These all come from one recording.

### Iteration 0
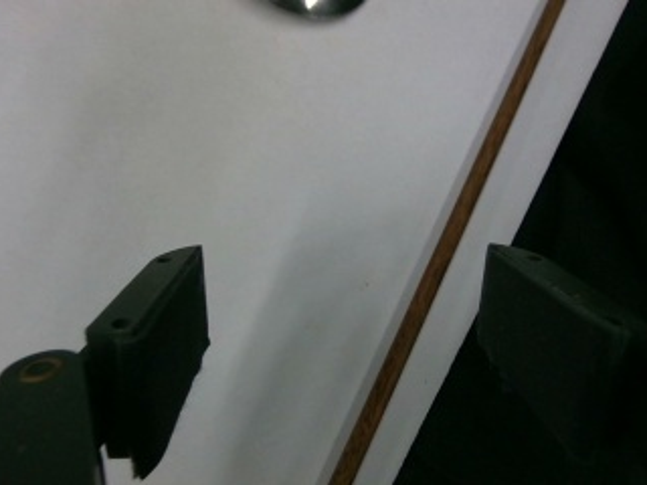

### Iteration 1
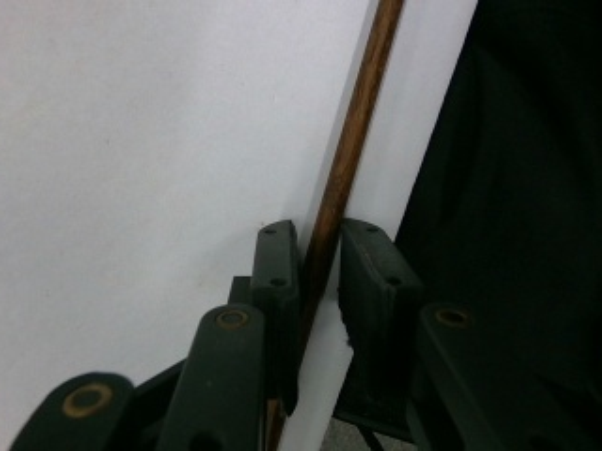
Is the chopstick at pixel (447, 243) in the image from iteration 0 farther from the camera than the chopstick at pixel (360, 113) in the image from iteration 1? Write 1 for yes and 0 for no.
1


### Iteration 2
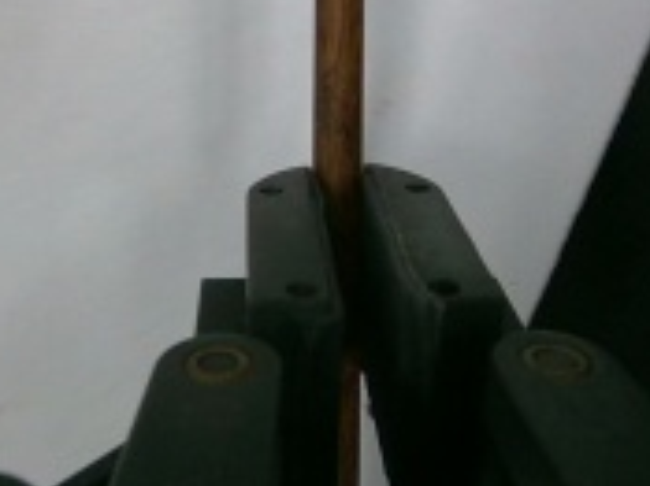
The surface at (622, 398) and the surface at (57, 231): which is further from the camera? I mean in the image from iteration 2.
The surface at (57, 231)

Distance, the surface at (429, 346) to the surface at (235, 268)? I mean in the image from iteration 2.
6.2 centimetres


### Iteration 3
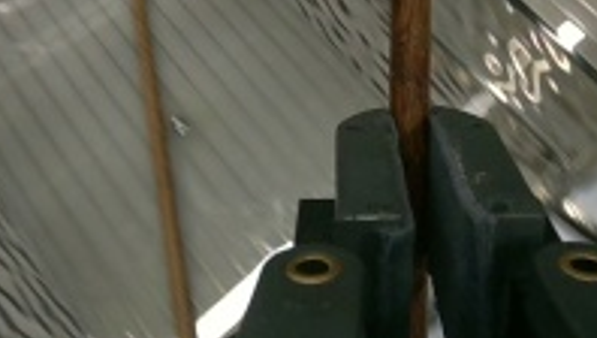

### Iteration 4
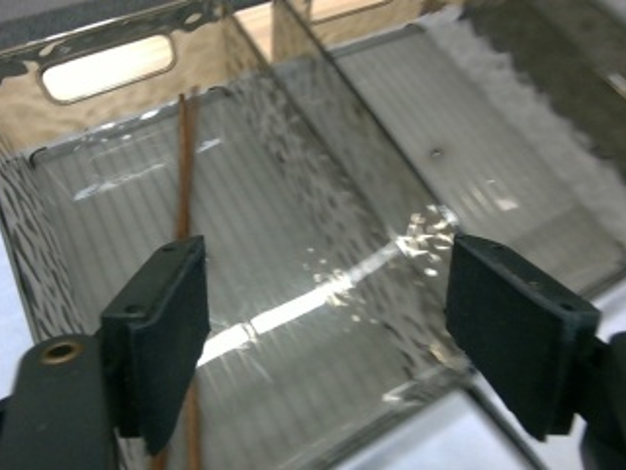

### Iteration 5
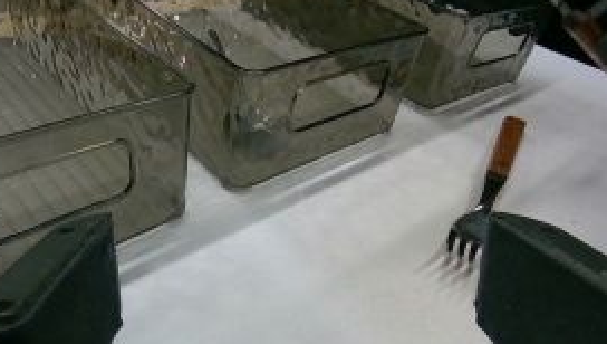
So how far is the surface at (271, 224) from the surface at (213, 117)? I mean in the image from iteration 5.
6.7 centimetres

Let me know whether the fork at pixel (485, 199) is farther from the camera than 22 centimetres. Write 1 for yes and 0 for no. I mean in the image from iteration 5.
1

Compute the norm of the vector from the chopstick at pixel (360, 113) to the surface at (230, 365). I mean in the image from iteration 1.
7.1 centimetres

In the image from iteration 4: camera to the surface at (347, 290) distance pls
26.1 centimetres

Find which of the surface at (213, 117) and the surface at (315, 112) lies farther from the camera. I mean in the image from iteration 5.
The surface at (315, 112)

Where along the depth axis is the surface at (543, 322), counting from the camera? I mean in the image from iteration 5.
8.3 centimetres

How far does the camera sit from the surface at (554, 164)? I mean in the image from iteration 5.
37.2 centimetres

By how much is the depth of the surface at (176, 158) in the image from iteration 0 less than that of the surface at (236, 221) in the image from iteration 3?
12.6 centimetres

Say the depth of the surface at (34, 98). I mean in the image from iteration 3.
29.8 centimetres

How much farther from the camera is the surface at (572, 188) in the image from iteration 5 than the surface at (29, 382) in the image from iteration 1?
23.9 centimetres

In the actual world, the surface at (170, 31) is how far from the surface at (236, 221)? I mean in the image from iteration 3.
9.7 centimetres

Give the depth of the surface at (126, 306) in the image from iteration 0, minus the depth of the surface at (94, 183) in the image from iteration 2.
-5.7 centimetres

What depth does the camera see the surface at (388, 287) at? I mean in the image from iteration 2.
8.6 centimetres

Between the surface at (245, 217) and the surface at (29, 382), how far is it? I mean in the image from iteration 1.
7.8 centimetres

